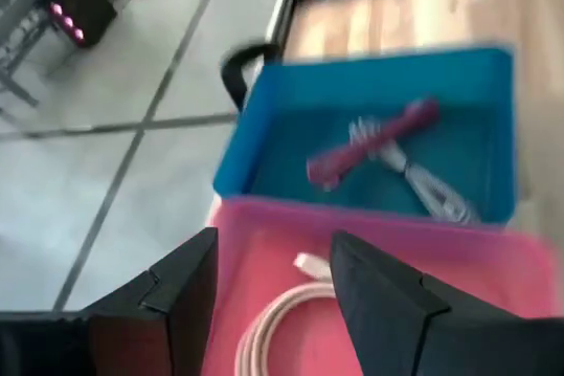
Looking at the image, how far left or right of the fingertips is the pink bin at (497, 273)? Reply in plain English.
Taken left-right from the claw, the pink bin at (497, 273) is located 188mm to the right.
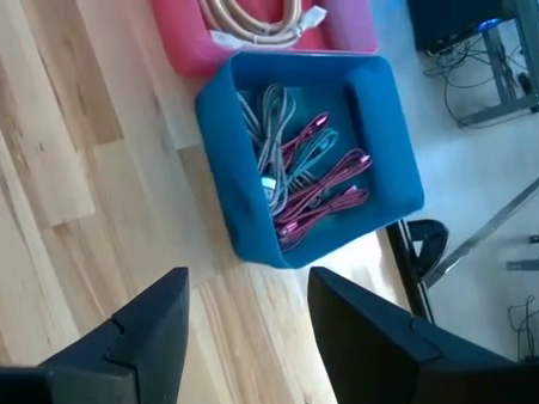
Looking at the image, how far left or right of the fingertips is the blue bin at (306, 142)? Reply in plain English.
Taken left-right from the claw, the blue bin at (306, 142) is located 84mm to the right.
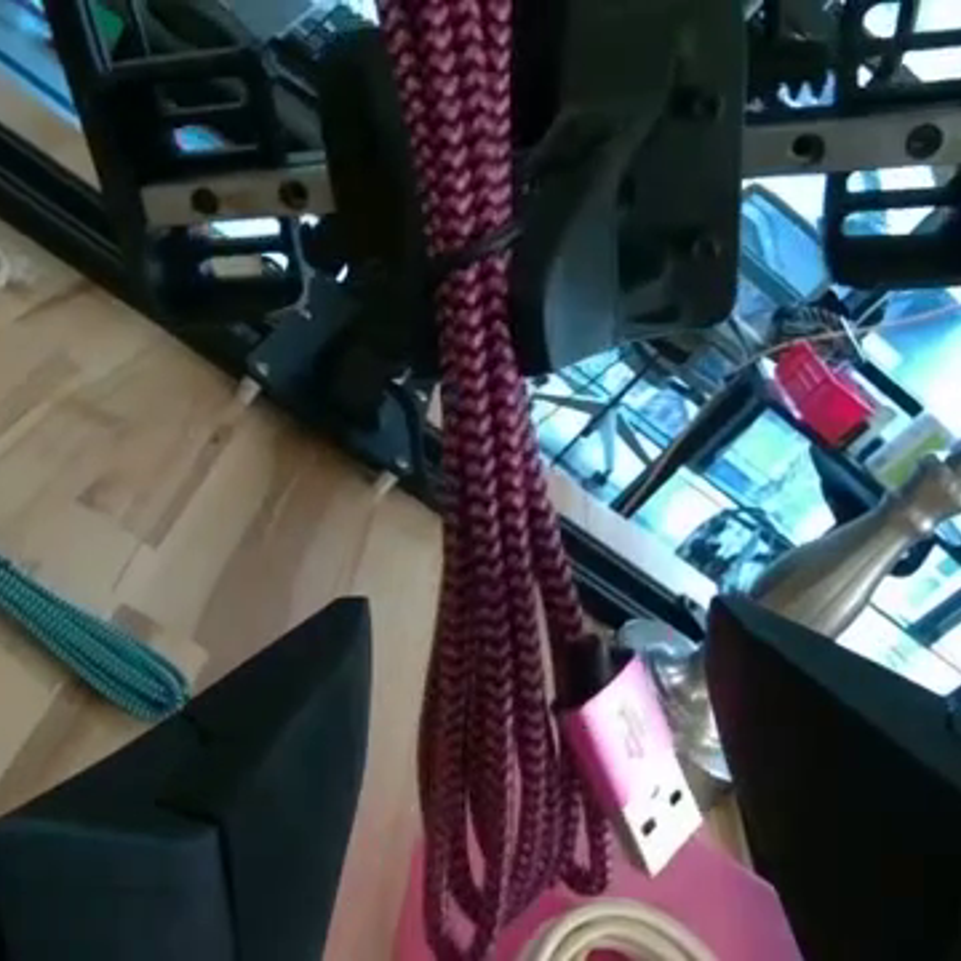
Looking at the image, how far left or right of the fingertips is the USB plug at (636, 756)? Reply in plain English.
Taken left-right from the claw, the USB plug at (636, 756) is located 12mm to the right.
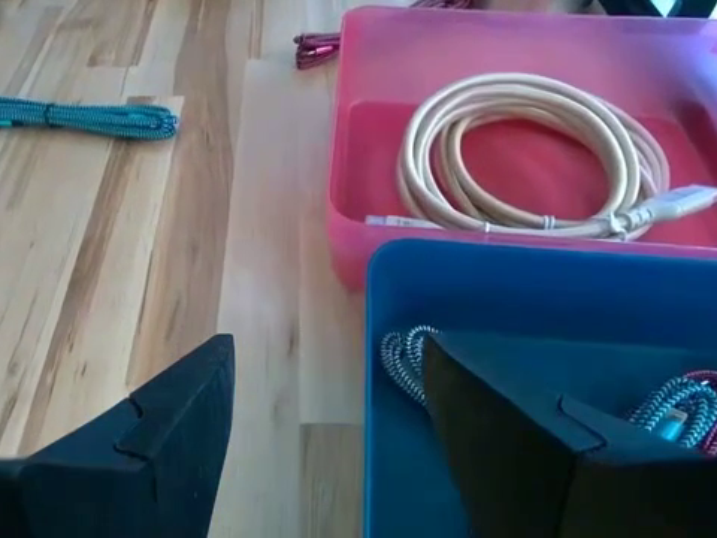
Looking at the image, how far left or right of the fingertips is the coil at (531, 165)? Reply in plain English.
Taken left-right from the claw, the coil at (531, 165) is located 150mm to the right.
